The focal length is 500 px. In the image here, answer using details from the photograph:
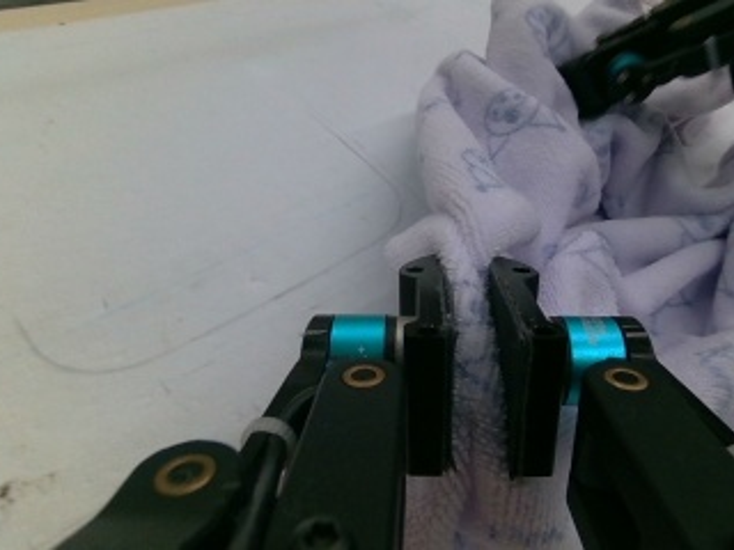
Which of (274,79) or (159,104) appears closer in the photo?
(159,104)

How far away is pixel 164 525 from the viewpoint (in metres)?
0.050

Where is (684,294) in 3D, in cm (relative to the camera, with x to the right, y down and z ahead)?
(11.9, 0.7, 17.6)

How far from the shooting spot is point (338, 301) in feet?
0.592

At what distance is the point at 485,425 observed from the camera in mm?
91

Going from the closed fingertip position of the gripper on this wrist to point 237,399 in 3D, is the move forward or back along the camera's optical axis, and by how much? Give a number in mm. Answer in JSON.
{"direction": "forward", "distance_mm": 42}

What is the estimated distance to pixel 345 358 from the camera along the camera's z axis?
0.083 meters

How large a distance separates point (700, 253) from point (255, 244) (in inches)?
6.65

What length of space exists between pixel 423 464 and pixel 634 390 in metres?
0.036

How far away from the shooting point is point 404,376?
0.073 meters

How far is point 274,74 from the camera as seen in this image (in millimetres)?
280

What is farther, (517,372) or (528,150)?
(528,150)

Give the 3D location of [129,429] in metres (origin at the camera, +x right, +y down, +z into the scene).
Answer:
(-0.066, 0.043, 0.145)

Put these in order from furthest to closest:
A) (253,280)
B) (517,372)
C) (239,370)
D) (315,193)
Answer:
(315,193) → (253,280) → (239,370) → (517,372)

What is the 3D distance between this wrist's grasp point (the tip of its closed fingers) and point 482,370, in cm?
2.2

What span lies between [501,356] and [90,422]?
11.8 cm

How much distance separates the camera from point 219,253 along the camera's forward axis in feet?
0.627

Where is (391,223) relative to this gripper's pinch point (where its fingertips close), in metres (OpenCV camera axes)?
(-0.010, -0.029, 0.098)

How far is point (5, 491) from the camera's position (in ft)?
0.437

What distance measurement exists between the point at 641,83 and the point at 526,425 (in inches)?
6.34

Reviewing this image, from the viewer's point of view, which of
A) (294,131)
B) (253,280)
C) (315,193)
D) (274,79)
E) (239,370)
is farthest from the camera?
(274,79)

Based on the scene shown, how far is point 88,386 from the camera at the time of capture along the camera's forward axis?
0.153 meters

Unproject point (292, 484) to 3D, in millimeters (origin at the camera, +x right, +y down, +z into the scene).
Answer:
(-8, 22, 52)

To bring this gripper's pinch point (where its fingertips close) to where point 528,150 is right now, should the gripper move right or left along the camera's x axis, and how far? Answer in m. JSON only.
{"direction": "right", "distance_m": 0.034}

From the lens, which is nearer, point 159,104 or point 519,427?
point 519,427

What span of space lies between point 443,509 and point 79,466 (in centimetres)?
10.1

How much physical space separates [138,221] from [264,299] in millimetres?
62
